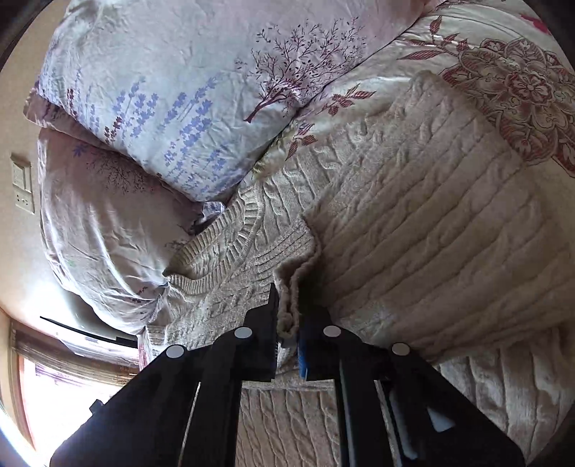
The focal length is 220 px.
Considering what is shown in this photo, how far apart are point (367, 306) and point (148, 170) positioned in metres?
0.27

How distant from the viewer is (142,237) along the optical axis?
0.810ft

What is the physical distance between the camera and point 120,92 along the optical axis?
130 millimetres

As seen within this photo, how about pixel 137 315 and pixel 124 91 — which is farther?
pixel 137 315

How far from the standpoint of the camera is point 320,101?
185mm

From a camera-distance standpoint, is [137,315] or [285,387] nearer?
[285,387]

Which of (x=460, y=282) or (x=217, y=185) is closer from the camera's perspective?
(x=460, y=282)

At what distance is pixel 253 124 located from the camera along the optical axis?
0.629 feet

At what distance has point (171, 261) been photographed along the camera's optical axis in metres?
0.28

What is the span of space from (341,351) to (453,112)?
0.12 meters

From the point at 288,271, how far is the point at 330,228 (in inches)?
1.35

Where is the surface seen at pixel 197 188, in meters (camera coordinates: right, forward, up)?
(-0.106, 0.244, 0.053)

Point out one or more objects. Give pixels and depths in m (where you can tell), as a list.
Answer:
- sleeve (288, 287): 0.108 m
- socket plate (22, 187)

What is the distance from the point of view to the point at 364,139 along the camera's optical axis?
120 mm

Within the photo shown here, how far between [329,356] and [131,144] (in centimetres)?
25.9

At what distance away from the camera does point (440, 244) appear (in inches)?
2.86

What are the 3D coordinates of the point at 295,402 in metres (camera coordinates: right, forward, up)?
(0.005, 0.106, -0.103)

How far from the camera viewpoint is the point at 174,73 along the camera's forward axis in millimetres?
127
